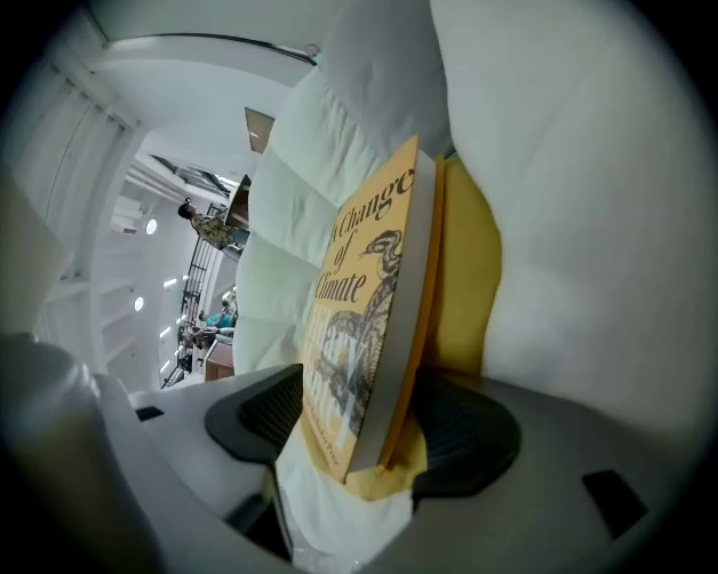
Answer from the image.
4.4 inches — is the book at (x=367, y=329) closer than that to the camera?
yes
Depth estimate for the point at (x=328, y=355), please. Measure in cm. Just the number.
11
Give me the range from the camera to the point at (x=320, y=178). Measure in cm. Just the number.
31
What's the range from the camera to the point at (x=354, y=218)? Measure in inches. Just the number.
5
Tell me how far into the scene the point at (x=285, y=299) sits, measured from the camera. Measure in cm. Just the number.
40
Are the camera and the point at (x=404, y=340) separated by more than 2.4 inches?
yes
